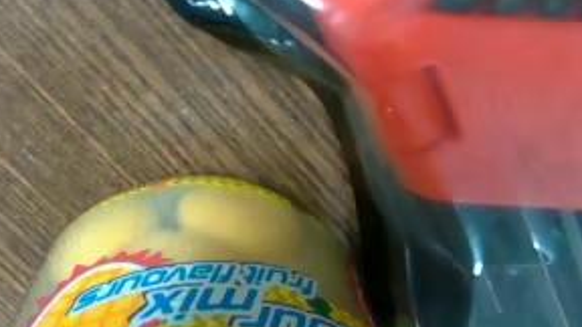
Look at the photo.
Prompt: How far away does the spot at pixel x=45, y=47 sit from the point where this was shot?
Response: From where the picture was taken, the spot at pixel x=45, y=47 is about 0.099 m away.

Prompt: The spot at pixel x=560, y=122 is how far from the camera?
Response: Measured from the camera, the spot at pixel x=560, y=122 is 0.086 m away.

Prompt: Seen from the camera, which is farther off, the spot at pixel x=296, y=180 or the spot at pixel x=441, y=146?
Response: Between the spot at pixel x=296, y=180 and the spot at pixel x=441, y=146, the one lying at greater depth is the spot at pixel x=296, y=180.

